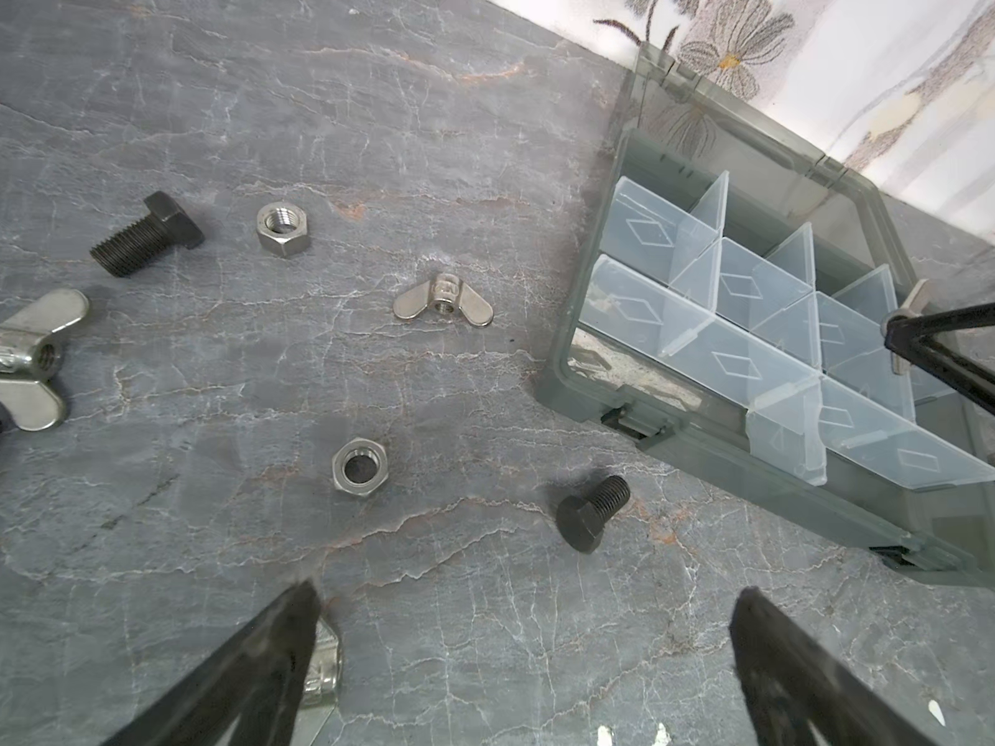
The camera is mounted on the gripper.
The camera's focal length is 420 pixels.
sideways and vertical correction to aim the gripper at the wing nut at [443, 306]? Report lengths in meters. No need to be exact. Leave out the unit. Count right and down as positive.
Answer: -0.04, -0.01
does the gripper need to shift right to line up with the black screw at [591, 513]
(Y/N)
Answer: Y.
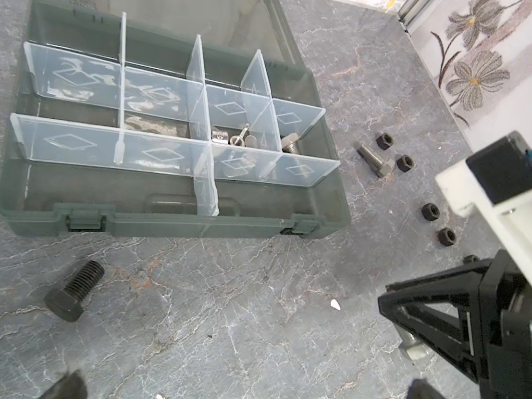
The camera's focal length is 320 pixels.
does the gripper need to shift right to line up with the black screw at [73, 290]
(Y/N)
Answer: N.
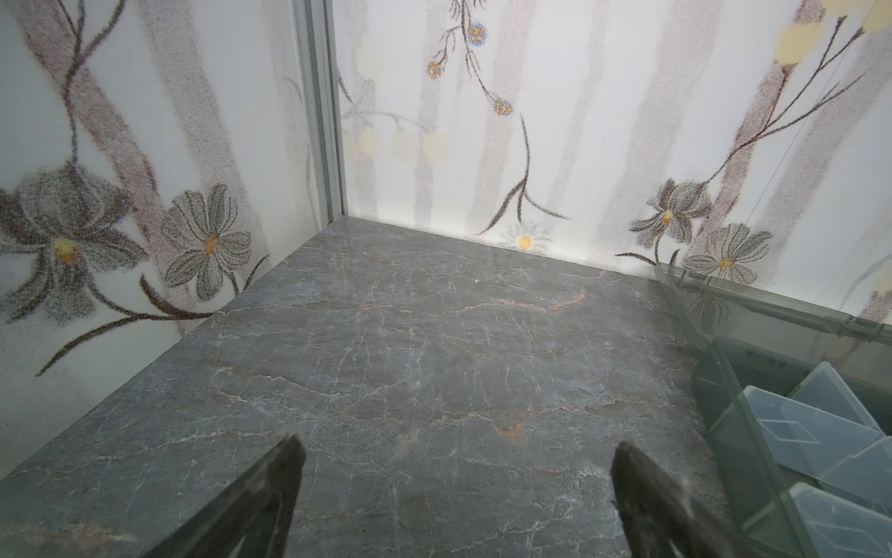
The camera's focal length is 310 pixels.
does the gripper need to shift right to line up with the case at [807, 434]
(Y/N)
Answer: Y.
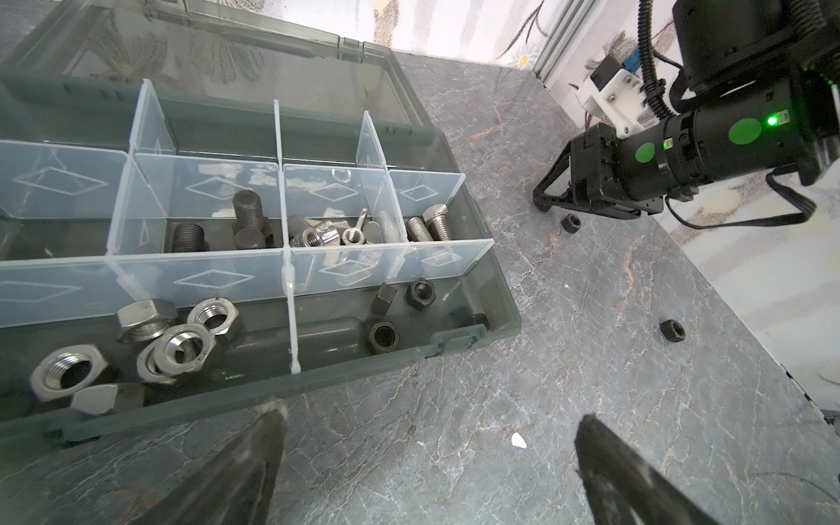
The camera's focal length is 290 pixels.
does the gripper need to shift right to line up with the black nut at [570, 222]
(Y/N)
Answer: Y.
